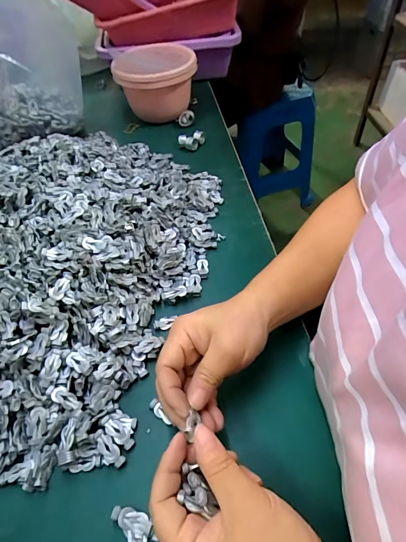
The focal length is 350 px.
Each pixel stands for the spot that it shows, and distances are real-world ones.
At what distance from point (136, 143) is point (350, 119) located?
5.343 feet

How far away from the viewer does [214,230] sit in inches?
18.42

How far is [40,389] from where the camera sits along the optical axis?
322 mm

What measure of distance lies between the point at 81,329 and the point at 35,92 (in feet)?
1.44

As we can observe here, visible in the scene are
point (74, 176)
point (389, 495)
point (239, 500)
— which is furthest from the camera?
point (74, 176)

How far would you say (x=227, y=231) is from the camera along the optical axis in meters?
0.47

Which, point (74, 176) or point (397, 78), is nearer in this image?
point (74, 176)

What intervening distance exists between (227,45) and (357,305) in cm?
62.9

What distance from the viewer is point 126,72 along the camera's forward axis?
569mm

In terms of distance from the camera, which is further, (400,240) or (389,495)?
(400,240)

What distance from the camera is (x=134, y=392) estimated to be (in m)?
0.33

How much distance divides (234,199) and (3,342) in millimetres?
343

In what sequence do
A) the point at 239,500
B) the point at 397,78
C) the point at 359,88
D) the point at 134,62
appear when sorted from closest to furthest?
the point at 239,500, the point at 134,62, the point at 397,78, the point at 359,88

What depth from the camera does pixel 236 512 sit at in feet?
0.64

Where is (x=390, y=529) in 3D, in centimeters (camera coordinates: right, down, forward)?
(9.1, 12.6, 16.8)

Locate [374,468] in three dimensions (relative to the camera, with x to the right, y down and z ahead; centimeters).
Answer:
(9.4, 10.8, 19.0)

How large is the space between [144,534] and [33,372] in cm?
17.1

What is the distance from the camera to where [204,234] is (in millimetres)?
461

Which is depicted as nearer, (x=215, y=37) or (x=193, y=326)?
(x=193, y=326)

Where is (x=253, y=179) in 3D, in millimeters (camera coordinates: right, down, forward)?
(222, -400, 1511)

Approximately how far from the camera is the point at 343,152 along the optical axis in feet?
6.37

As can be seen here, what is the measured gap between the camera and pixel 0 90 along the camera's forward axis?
1.915 ft

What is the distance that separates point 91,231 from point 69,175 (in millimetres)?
98
